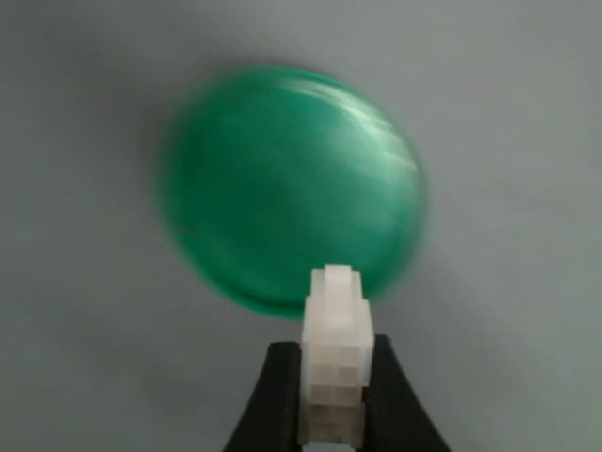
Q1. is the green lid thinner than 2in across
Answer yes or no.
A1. No.

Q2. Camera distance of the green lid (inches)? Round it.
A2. Maybe 8in.

